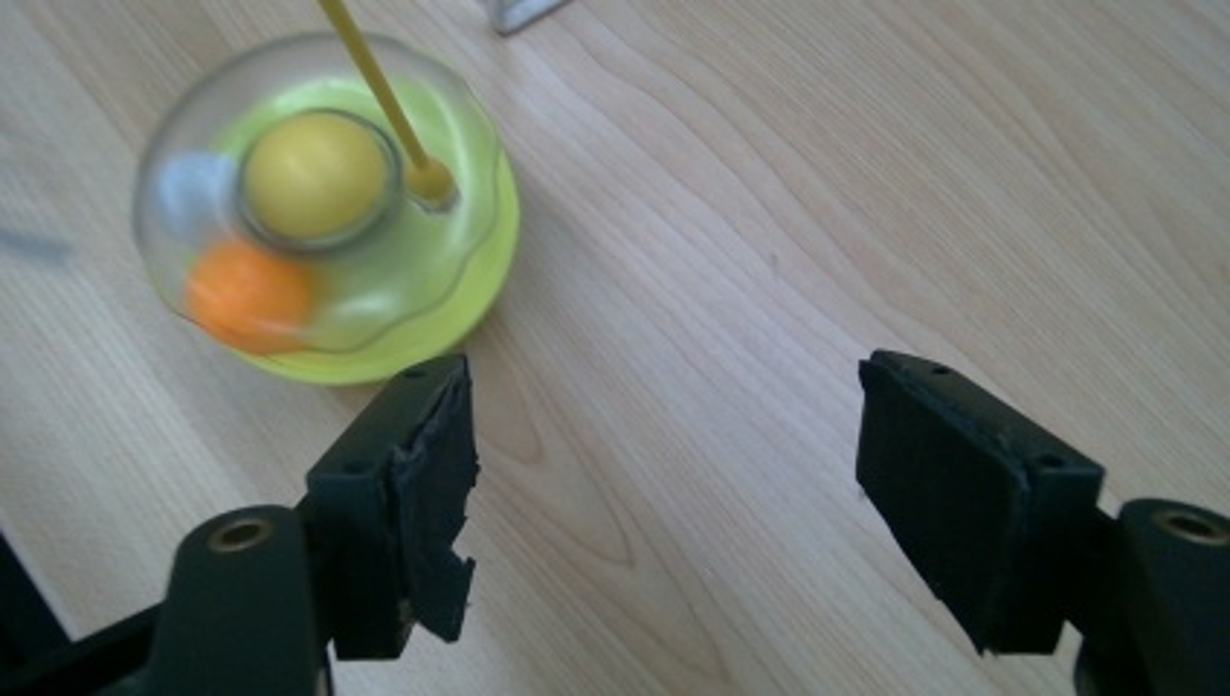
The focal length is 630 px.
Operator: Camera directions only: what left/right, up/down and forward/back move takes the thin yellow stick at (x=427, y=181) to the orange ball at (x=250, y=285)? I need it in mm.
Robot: left by 38 millimeters; down by 26 millimeters; back by 8 millimeters
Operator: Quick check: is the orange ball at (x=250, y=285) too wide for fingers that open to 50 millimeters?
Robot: no
